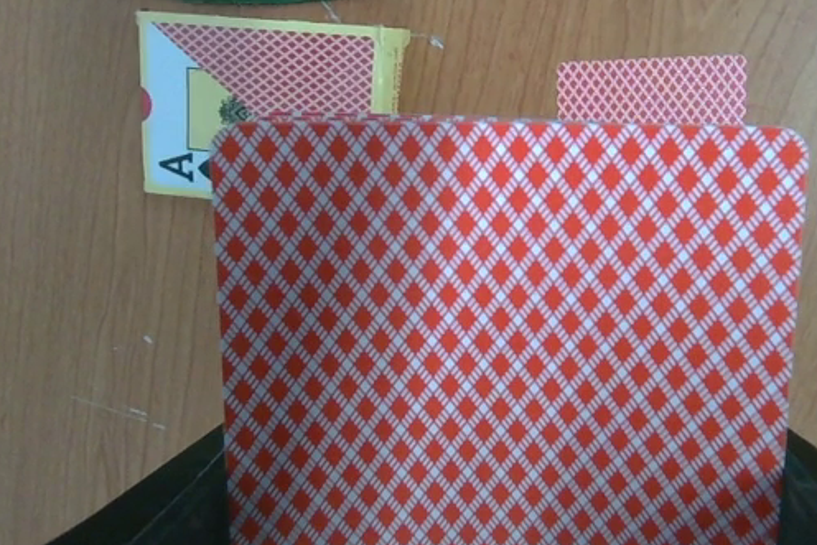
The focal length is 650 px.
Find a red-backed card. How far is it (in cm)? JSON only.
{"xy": [508, 335], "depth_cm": 6.9}
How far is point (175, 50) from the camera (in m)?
0.221
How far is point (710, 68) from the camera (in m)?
0.214
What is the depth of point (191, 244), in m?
0.259
